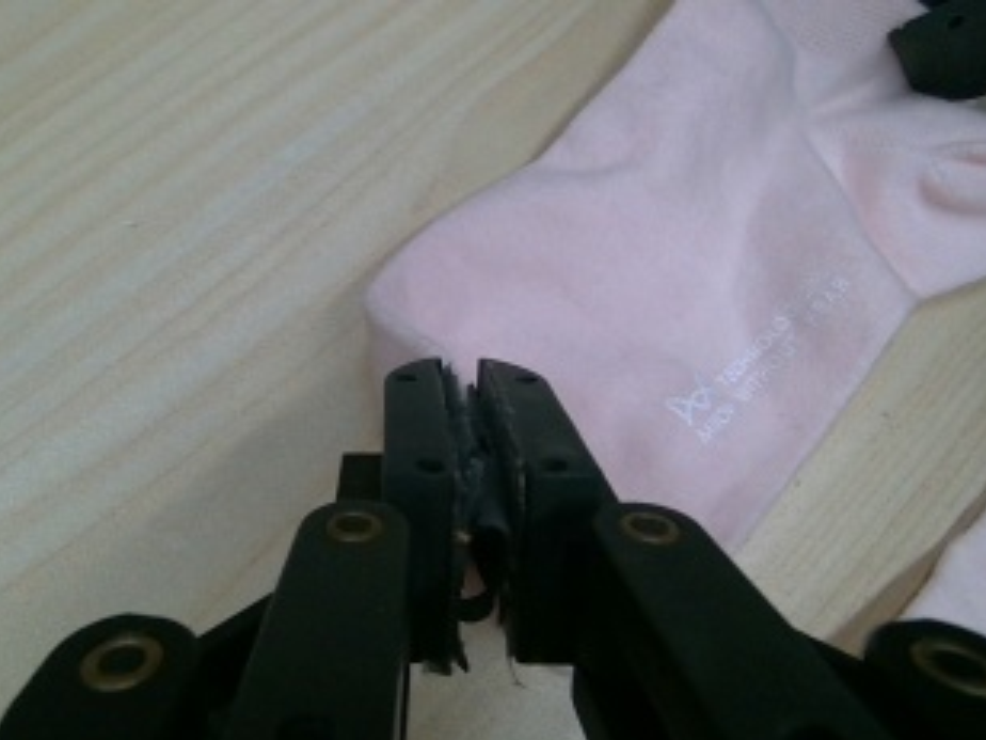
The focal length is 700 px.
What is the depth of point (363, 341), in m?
0.131
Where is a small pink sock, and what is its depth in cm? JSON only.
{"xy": [696, 264], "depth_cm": 12.7}
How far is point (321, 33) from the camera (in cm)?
15.0
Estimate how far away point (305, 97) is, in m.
0.146
